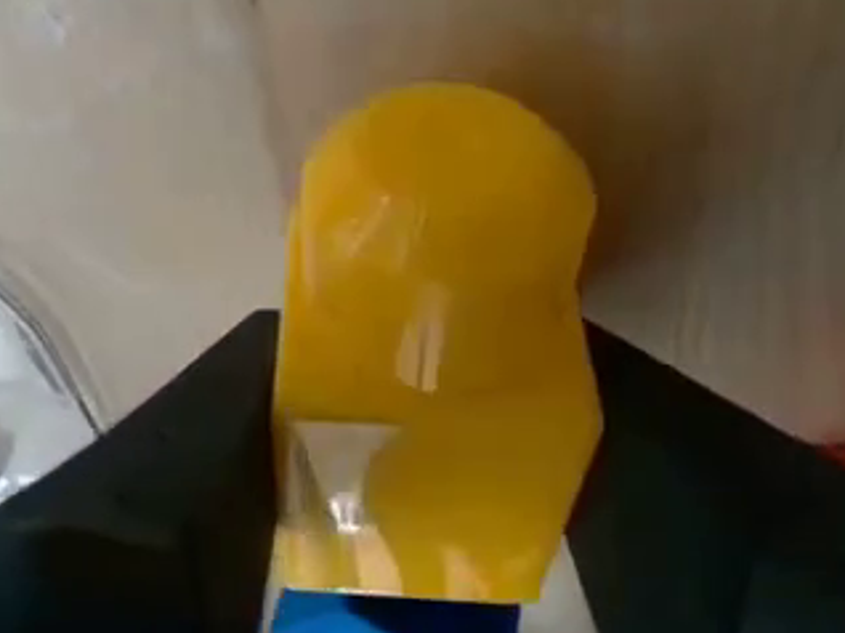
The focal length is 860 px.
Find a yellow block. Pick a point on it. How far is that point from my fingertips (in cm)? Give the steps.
Where the fingertips would meet: at (414, 363), depth ≈ 11.0 cm
Yellow block: at (437, 394), depth ≈ 8.0 cm
Forward = object depth - fingertip depth = 8.0 - 11.0 = -3.0 cm
Right of the fingertips ≈ -0.1 cm
Down from the fingertips ≈ -0.2 cm
Distance = √(forward² + right² + down²) = √((-3.0)² + (-0.1)² + (-0.2)²) = 3.0 cm
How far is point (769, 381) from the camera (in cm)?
11.2
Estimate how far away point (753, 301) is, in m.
0.10
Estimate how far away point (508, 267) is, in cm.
7.5
